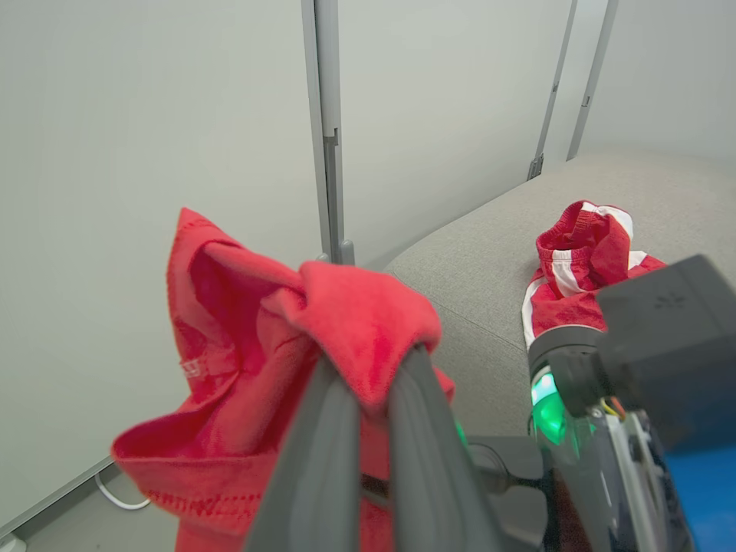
Measured from the camera, point column 668, row 26 is 103.5 centimeters away.
Looking through the camera, point column 123, row 88 is about 45.7 centimeters away.
Point column 64, row 160 appears at a camera distance of 44.4 centimeters.
The range from the camera to point column 257, row 175 is 64.5 centimeters.
Judging by eye, point column 106, row 455 is 64.5 centimeters from the camera.
